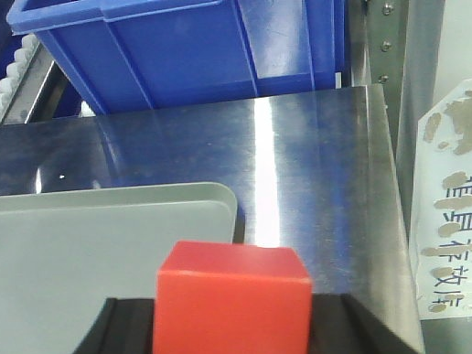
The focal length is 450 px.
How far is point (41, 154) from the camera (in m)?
0.55
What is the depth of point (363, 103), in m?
0.46
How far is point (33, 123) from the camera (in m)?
0.61
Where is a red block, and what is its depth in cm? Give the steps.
Position in the image: (233, 334)
Edges: (154, 329), (308, 337)
Apparent span = √((308 − 154)² + (337 − 329)²) = 154 px
True span ≈ 3.4 cm
Distance = focal length × true span ÷ apparent span = 450 × 3.4 ÷ 154 = 9.9 cm
